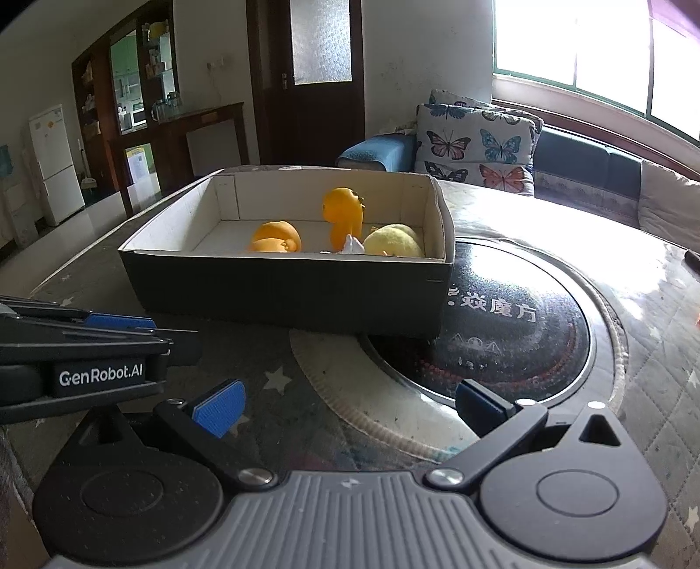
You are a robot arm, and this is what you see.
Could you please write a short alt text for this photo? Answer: A robotic gripper faces an open box holding yellow and orange objects in a bright living room.
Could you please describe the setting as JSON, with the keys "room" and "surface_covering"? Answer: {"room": "living room", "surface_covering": "grey quilted cover with a star pattern"}
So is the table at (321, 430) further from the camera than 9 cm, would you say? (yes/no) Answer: Yes
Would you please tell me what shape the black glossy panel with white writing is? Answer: The black glossy panel is round.
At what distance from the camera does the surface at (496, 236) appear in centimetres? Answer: Approximately 37.7 cm
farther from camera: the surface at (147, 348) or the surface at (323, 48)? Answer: The surface at (323, 48)
